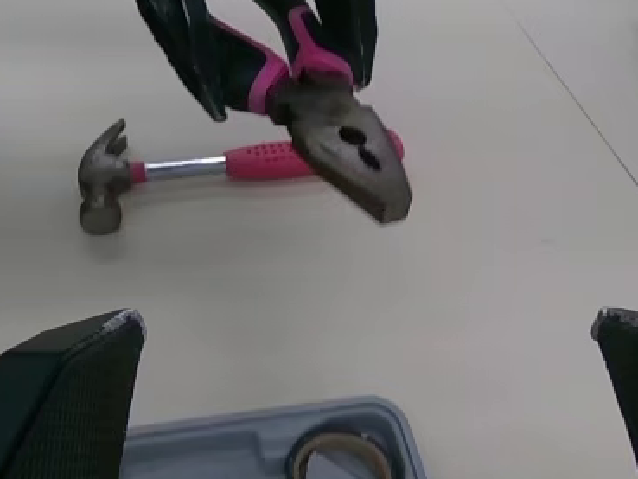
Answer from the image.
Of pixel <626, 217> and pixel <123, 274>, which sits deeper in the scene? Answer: pixel <626, 217>
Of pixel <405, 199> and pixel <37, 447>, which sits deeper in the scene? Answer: pixel <405, 199>
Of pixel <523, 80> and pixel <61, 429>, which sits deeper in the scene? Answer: pixel <523, 80>
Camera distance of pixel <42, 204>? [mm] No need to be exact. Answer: 369
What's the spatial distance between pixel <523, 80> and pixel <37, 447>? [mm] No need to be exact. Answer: 480
